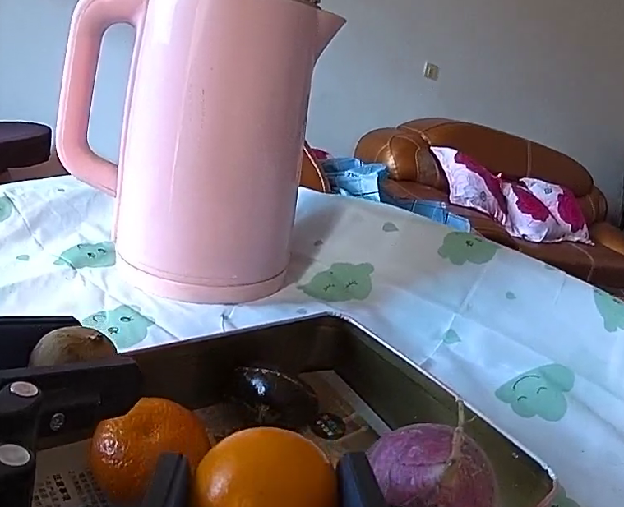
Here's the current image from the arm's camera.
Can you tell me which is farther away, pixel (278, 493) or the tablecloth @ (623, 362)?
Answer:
The tablecloth @ (623, 362)
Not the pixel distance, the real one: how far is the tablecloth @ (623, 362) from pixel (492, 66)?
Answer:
3.056 m
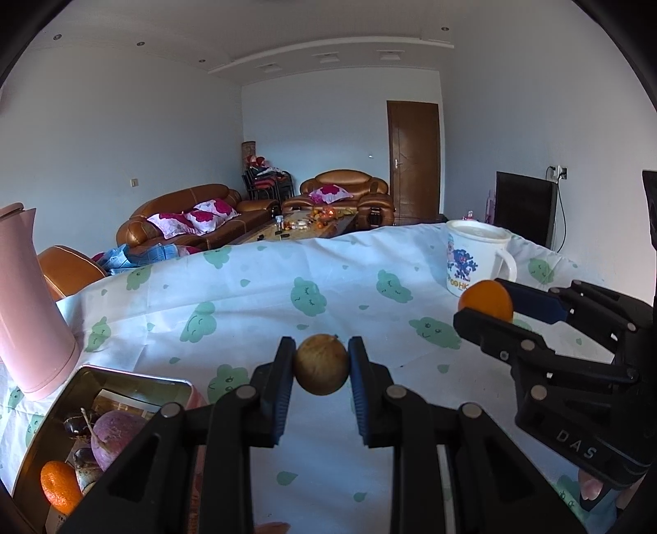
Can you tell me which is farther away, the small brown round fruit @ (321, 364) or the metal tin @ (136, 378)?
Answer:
The metal tin
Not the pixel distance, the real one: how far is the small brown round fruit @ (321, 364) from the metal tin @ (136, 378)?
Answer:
0.163 m
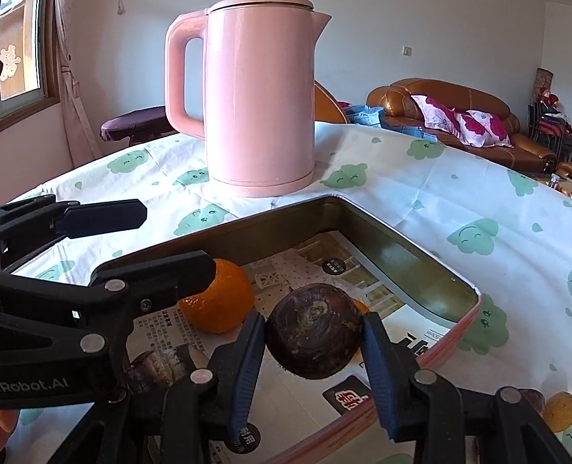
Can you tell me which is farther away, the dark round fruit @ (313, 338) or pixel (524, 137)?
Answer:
Pixel (524, 137)
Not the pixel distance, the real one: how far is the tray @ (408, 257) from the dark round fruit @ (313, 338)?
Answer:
0.116 m
